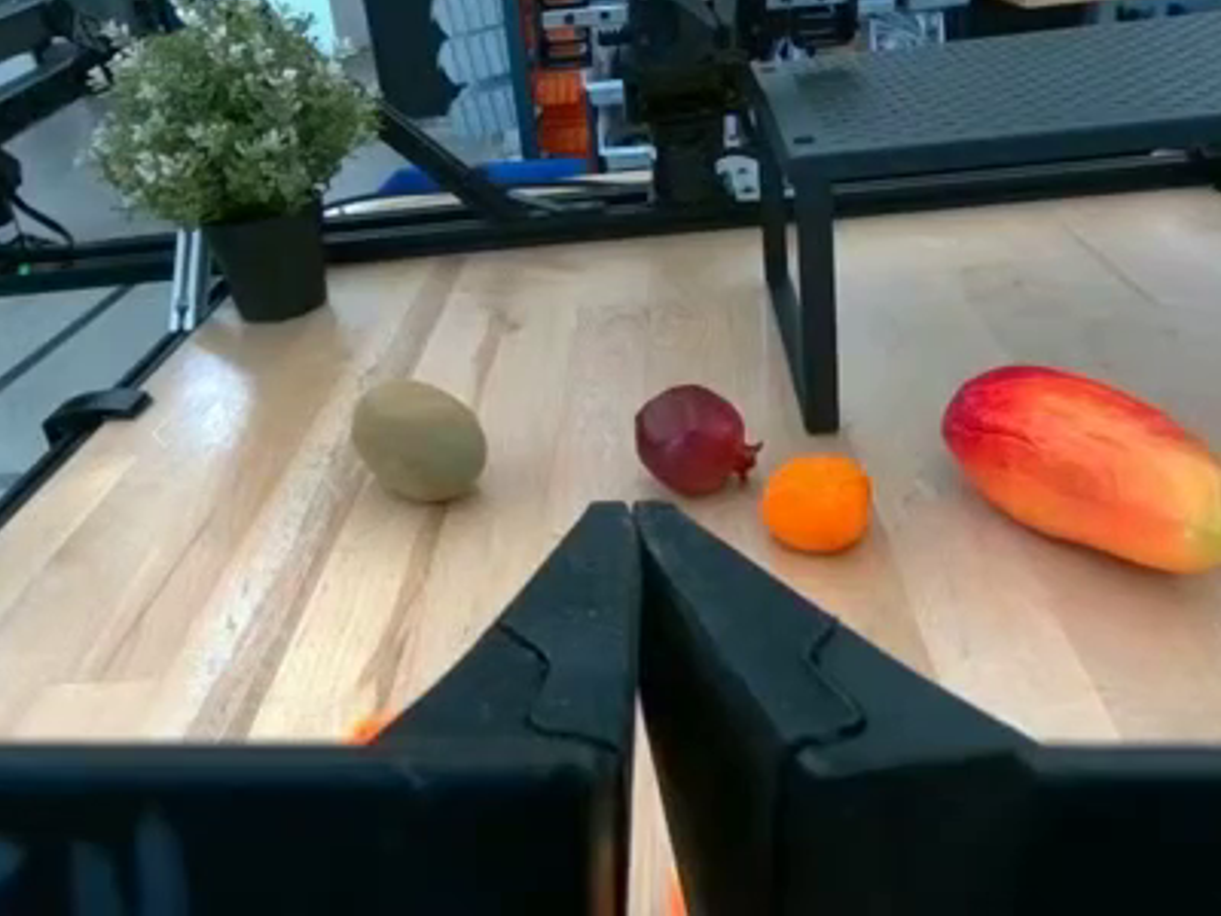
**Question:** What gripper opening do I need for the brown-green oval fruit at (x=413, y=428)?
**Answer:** 6.5 cm

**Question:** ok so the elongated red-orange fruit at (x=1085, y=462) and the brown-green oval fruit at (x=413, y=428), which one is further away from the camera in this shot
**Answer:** the brown-green oval fruit

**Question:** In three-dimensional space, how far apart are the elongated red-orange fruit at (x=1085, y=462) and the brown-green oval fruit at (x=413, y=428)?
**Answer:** 26.8 cm

